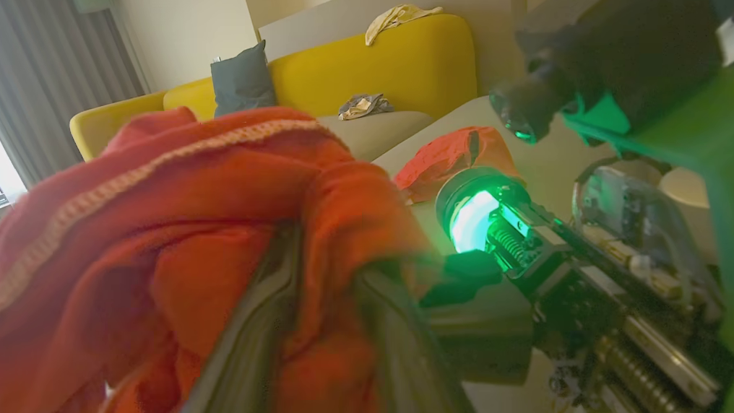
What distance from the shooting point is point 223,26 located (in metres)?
2.16

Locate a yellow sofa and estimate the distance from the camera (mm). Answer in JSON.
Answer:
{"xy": [375, 61], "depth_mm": 1376}

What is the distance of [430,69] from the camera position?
1.28 metres

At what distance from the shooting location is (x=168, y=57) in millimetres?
2624

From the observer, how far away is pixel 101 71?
107.76 inches

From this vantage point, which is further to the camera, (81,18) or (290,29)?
(81,18)

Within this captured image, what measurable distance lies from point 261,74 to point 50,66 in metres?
2.14

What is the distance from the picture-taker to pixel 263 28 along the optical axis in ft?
6.42

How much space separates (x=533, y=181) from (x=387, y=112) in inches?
32.09

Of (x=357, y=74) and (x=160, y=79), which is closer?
(x=357, y=74)

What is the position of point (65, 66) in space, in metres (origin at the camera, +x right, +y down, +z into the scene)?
(-2.424, -1.128, 2.533)

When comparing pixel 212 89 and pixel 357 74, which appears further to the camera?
pixel 212 89

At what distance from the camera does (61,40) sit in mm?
2485

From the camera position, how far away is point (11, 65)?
7.438ft

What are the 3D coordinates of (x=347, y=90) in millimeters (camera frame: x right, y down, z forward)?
(-88, -500, 1501)

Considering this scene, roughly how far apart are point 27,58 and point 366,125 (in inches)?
115.46

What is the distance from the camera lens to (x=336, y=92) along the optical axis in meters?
1.54

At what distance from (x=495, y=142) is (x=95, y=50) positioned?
3.48m
